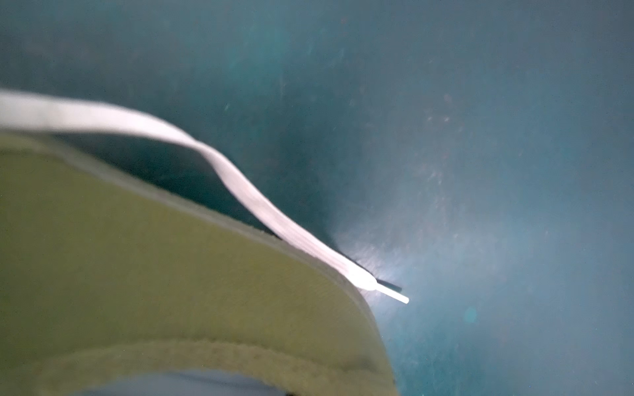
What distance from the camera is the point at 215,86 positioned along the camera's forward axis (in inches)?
4.26

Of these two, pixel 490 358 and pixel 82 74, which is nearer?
pixel 82 74

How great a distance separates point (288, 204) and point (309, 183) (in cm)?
1.5

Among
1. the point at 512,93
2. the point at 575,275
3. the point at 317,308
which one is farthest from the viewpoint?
the point at 575,275

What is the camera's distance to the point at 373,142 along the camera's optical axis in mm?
122

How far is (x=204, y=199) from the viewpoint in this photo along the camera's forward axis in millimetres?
112

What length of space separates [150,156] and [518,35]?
0.696ft

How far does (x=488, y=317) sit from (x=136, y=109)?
232 millimetres

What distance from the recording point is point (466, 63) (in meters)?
0.128

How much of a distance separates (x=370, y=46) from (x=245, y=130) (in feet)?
0.252

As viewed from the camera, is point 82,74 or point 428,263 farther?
point 428,263

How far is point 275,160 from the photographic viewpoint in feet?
0.379

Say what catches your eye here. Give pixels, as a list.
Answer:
- collar (164, 385)

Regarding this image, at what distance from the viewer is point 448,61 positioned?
0.411 feet

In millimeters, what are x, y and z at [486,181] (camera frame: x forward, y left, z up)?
(136, -102, 8)

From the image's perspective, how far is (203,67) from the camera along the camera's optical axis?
107 mm

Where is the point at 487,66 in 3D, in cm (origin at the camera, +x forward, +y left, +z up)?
(13.0, -9.8, 7.0)

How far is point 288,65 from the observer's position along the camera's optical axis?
0.112m
